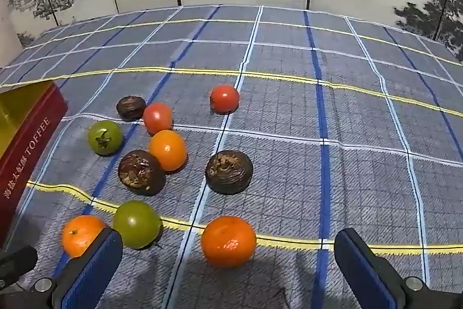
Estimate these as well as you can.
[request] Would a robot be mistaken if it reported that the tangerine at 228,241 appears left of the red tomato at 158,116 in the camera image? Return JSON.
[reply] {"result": "yes"}
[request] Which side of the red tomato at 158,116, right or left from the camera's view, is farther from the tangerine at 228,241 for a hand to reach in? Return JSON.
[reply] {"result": "left"}
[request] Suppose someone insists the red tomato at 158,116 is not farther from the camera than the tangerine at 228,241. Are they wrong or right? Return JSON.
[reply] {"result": "wrong"}
